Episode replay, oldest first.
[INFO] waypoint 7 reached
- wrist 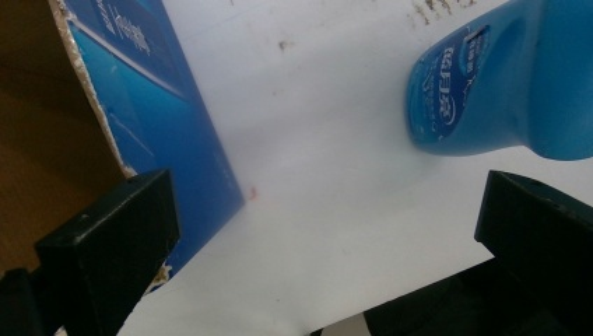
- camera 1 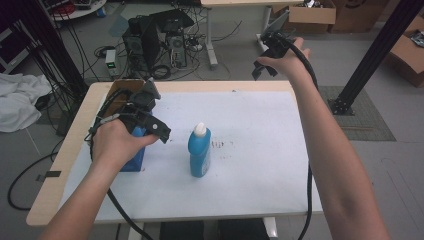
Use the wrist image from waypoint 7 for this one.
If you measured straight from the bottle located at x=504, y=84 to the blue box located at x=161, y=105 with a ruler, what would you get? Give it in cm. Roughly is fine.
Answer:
18 centimeters
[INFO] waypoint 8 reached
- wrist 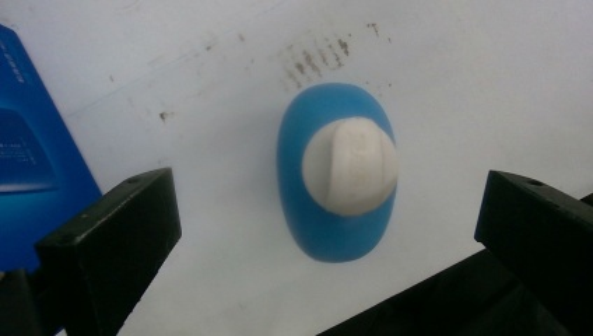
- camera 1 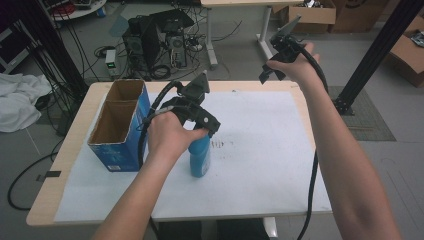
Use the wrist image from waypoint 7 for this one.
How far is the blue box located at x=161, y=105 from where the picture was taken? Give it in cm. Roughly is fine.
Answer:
17 centimeters
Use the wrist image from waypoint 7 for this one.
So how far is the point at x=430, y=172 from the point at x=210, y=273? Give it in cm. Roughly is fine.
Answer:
22 centimeters
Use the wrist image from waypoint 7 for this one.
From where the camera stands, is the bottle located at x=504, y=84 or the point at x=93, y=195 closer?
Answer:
The bottle located at x=504, y=84
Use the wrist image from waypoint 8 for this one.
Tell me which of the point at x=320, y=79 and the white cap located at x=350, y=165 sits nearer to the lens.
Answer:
The white cap located at x=350, y=165
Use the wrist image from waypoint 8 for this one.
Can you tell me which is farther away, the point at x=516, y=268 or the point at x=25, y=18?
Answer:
The point at x=25, y=18
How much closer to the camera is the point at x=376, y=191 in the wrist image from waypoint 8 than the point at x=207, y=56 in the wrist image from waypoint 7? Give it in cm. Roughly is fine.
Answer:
17 centimeters
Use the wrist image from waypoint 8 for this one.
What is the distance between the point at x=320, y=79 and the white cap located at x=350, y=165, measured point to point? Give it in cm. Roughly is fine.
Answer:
21 centimeters
